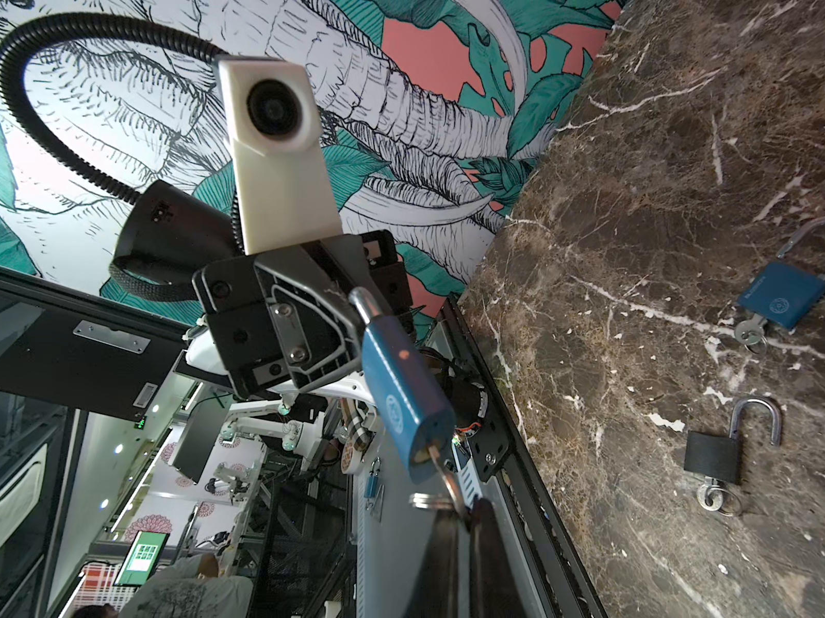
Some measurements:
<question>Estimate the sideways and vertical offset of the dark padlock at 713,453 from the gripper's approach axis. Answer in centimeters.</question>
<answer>right: 18.1 cm, then down: 10.1 cm</answer>
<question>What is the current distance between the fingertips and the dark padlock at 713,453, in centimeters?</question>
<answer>23.7 cm</answer>
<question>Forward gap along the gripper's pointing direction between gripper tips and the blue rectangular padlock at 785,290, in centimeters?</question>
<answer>15.8 cm</answer>
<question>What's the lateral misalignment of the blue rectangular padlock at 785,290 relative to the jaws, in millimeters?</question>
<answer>right: 227 mm</answer>
